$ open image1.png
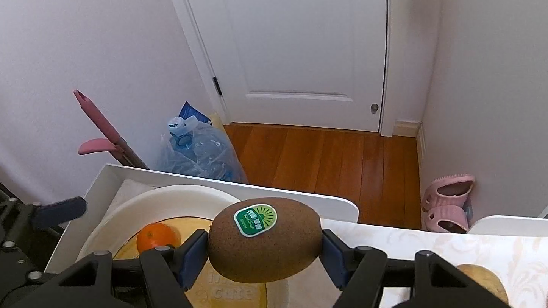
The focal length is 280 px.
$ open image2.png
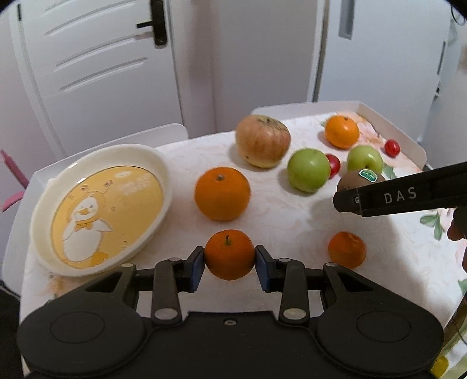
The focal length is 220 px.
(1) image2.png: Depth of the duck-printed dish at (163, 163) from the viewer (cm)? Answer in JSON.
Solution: {"estimate_cm": 24.8}
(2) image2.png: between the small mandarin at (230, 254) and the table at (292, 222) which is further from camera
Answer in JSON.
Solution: {"estimate": "table"}
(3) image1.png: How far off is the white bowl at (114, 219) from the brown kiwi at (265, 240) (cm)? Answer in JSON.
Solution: {"estimate_cm": 19.2}
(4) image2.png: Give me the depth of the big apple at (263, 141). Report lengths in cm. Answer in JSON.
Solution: {"estimate_cm": 24.5}
